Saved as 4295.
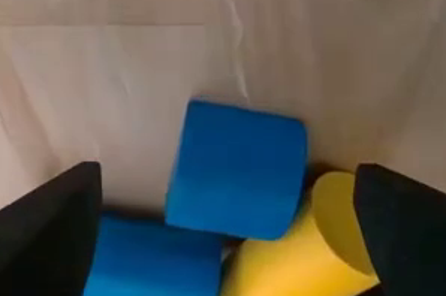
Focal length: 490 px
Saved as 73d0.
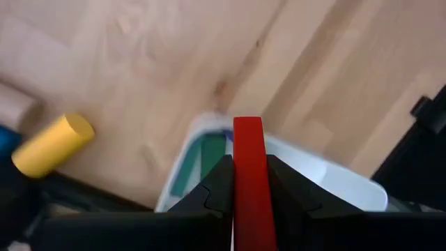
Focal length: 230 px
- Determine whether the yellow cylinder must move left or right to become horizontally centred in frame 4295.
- Left
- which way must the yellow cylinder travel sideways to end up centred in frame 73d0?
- Right
